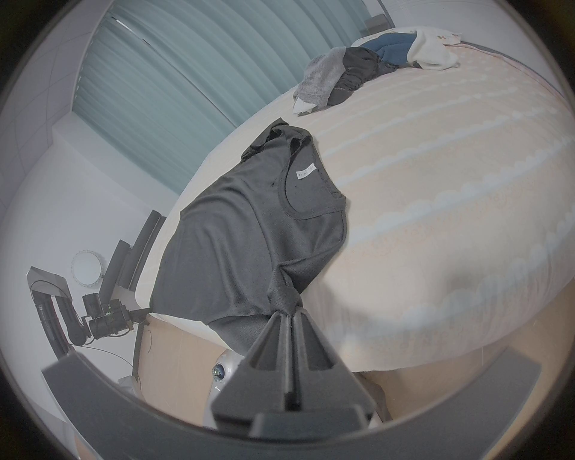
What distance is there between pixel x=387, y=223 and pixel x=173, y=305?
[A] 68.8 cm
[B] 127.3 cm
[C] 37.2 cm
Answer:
C
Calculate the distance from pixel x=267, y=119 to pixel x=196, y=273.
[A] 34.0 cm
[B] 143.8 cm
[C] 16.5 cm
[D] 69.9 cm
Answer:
D
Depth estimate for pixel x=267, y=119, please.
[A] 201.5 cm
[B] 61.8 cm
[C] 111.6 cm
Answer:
B
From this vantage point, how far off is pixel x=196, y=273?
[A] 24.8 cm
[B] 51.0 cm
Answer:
A
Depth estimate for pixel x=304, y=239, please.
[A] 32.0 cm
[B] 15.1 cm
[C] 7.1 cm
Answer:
B
